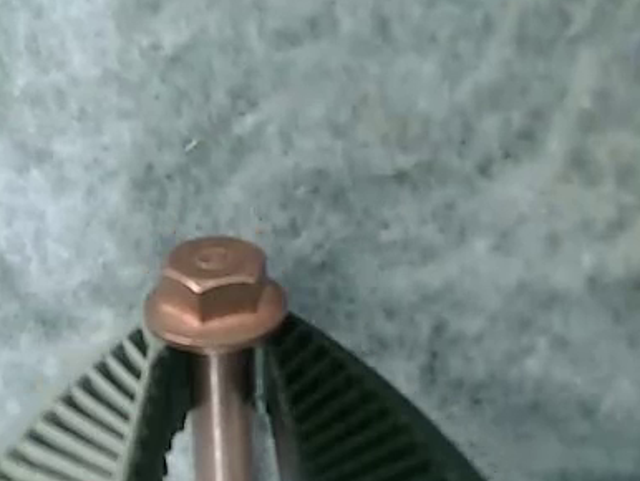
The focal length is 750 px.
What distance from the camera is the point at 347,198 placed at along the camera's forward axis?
0.399 feet

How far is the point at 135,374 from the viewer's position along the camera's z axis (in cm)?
10.8

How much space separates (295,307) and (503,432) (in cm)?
4.5

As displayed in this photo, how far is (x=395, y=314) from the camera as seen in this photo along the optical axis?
0.424 feet

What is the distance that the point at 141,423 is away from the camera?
0.098 meters

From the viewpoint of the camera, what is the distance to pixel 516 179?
0.404ft

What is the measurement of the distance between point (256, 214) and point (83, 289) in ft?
0.104

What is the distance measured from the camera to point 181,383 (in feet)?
0.373

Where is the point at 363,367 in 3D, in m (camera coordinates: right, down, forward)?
(0.006, 0.019, 0.112)

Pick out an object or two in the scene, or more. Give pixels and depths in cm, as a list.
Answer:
- grey table (251, 35): 11.2 cm

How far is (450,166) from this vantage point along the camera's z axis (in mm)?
121

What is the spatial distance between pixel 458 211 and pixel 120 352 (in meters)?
0.058

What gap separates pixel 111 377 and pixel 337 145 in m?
0.049

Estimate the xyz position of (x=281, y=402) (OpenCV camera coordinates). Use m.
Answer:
(-0.006, 0.023, 0.107)

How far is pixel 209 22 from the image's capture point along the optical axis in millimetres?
111
